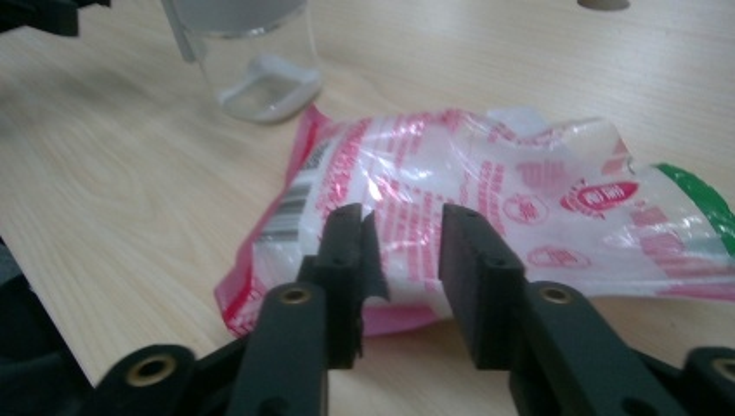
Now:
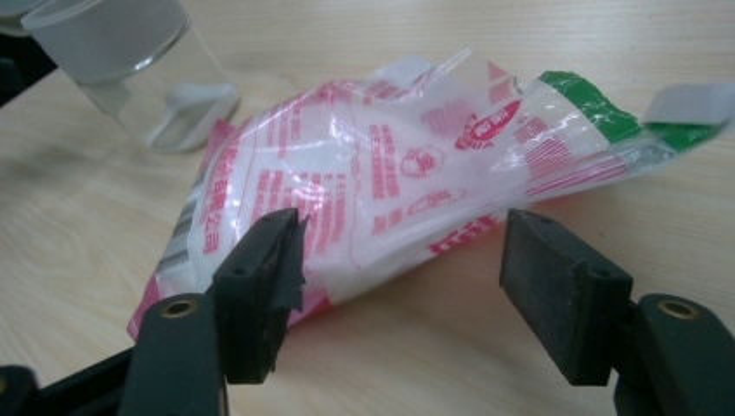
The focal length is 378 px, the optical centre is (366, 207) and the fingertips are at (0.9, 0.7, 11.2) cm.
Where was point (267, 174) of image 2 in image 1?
[385, 180]
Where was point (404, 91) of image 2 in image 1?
[524, 139]
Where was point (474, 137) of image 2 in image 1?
[583, 203]
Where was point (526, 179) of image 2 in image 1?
[649, 268]
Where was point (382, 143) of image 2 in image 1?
[490, 179]
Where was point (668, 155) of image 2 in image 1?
out of view
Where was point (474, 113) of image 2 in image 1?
[583, 178]
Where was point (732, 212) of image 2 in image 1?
out of view
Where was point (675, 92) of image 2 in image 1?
out of view
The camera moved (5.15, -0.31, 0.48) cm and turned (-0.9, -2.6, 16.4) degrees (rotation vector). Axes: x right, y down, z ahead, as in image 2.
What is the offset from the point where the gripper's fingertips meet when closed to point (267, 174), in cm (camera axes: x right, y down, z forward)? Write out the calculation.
Same point in image 1: (385, 180)
Lens distortion: small
Without the rotation = (385, 180) rotated by (0.9, 2.6, -16.4) degrees = (393, 167)
Shift in x = 393 − 267 = 126 px
Pixels from centre = 393 − 366 = 27 px
Depth = (focal length × move right − pixels from centre × move ahead) ÷ shift = (378 × 5.15 − 27 × 0.48) ÷ 126 = (1946.7 − 12.96) ÷ 126 = 1933.74 ÷ 126 = 15.3 cm
Right of the camera = (x − centre x) × depth ÷ focal length = (267 − 366) × 15.3 ÷ 378 = -4.0 cm
Down from the camera = (y − centre y) × depth ÷ focal length = (174 − 207) × 15.3 ÷ 378 = -1.3 cm
Offset = (right, down, depth) − fingertips = (-4.0, -1.3, 15.3) − (0.9, 0.7, 11.2) = (-4.9, -2.0, 4.1) cm
Between the fingers? no
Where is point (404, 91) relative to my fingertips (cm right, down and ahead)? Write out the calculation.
Same point in image 1: (524, 139)
Lens distortion: small
Without the rotation = (524, 139) rotated by (0.9, 2.6, -16.4) degrees = (518, 86)
Shift in x = 518 − 404 = 114 px
Pixels from centre = 518 − 366 = 152 px
Depth = (focal length × move right − pixels from centre × move ahead) ÷ shift = (378 × 5.15 − 152 × 0.48) ÷ 114 = (1946.7 − 72.96) ÷ 114 = 1873.74 ÷ 114 = 16.4 cm
Right of the camera = (x − centre x) × depth ÷ focal length = (404 − 366) × 16.4 ÷ 378 = 1.6 cm
Down from the camera = (y − centre y) × depth ÷ focal length = (91 − 207) × 16.4 ÷ 378 = -5.0 cm
Offset = (right, down, depth) − fingertips = (1.6, -5.0, 16.4) − (0.9, 0.7, 11.2) = (0.7, -5.7, 5.2) cm
Between the fingers? no
